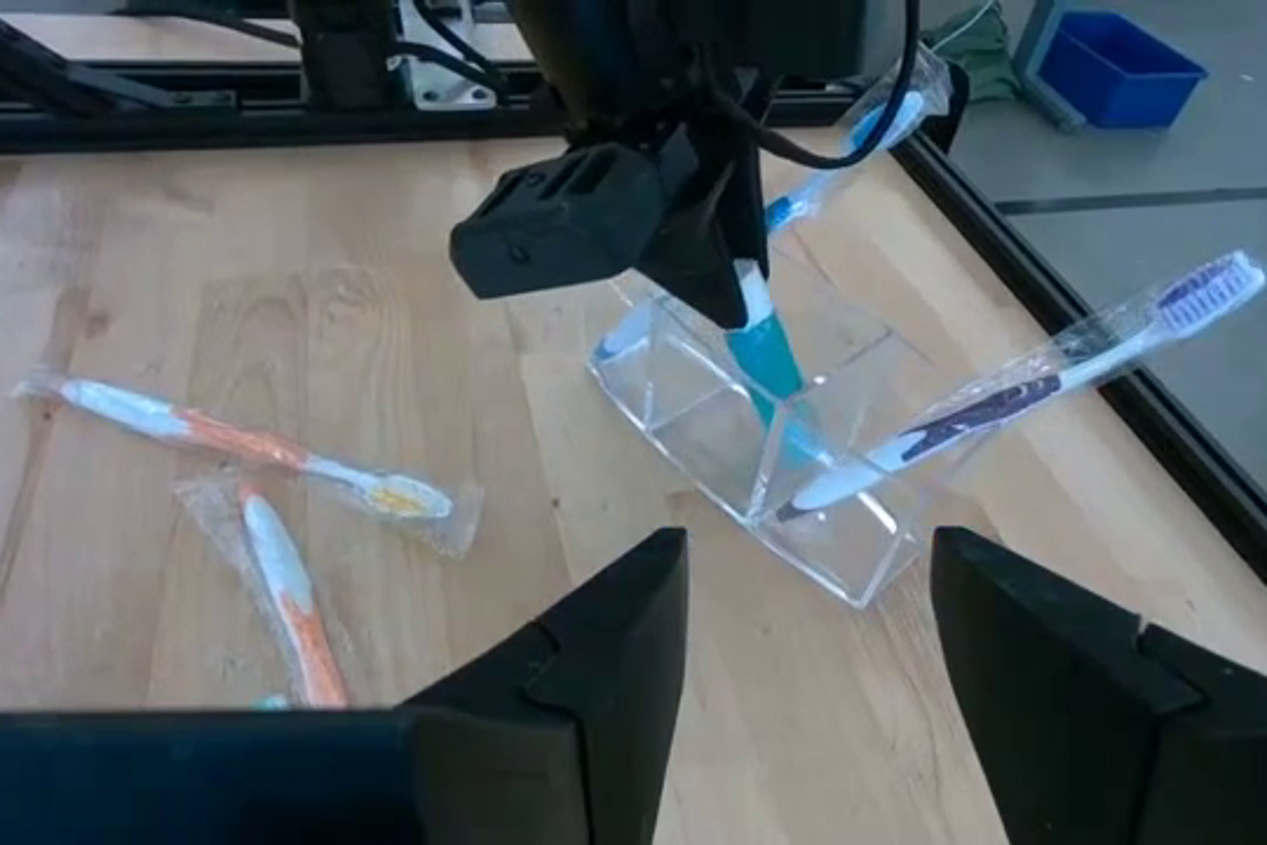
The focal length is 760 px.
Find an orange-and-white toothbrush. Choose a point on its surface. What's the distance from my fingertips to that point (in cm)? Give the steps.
Where the fingertips would meet: at (809, 558), depth ~ 10.9 cm
Orange-and-white toothbrush: at (400, 496), depth ~ 30.8 cm
Ahead = object depth - fingertip depth = 30.8 - 10.9 = 19.9 cm
Right of the fingertips ~ -14.7 cm
Down from the fingertips ~ 0.9 cm
Distance = sqrt(ahead**2 + right**2 + down**2) = sqrt(19.9**2 + (-14.7)**2 + 0.9**2) = 24.8 cm
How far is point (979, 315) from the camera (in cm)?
45.0
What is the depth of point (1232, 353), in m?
1.94
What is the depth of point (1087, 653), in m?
0.07
